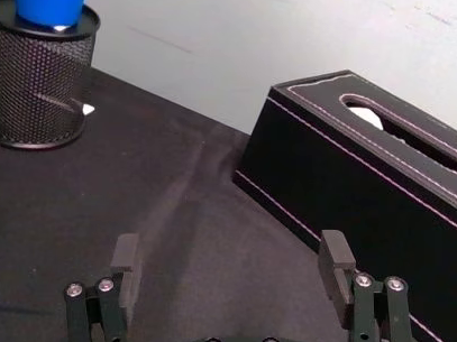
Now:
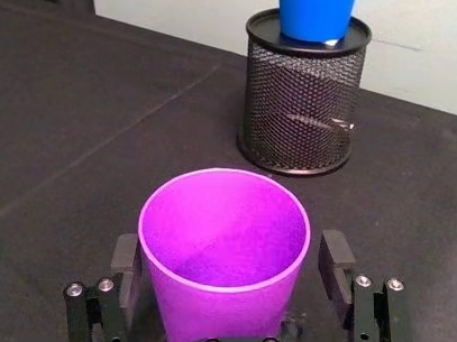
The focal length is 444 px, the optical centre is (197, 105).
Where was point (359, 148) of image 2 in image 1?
[92, 129]
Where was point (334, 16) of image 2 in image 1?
[65, 3]
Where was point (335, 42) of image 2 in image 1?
[64, 27]
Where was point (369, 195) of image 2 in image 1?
[86, 170]
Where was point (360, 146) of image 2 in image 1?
[93, 127]
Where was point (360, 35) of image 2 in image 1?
[91, 23]
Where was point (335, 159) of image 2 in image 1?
[62, 136]
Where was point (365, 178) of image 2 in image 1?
[88, 156]
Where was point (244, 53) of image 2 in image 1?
hidden
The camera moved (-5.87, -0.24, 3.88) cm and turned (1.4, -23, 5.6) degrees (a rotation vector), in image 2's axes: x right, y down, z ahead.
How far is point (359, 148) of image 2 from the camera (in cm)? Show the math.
Same point in image 1: (92, 129)
Lens distortion: small
Without the rotation = (92, 129) rotated by (-1.4, 23, -5.6) degrees = (276, 141)
Disparity in x = 276 - 359 = -83 px
Pixels from centre = 276 - 197 = 79 px
Depth = (focal length * move right - pixels from centre * move ahead) / disparity = (444 * (-5.87) - 79 * 3.88) / (-83) = (-2606.28 - 306.52) / (-83) = -2912.8 / (-83) = 35.1 cm
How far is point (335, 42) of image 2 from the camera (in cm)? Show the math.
Same point in image 1: (64, 27)
Lens distortion: small
Without the rotation = (64, 27) rotated by (-1.4, 23, -5.6) degrees = (240, 45)
Disparity in x = 240 - 335 = -95 px
Pixels from centre = 240 - 197 = 43 px
Depth = (focal length * move right - pixels from centre * move ahead) / disparity = (444 * (-5.87) - 43 * 3.88) / (-95) = (-2606.28 - 166.84) / (-95) = -2773.12 / (-95) = 29.2 cm
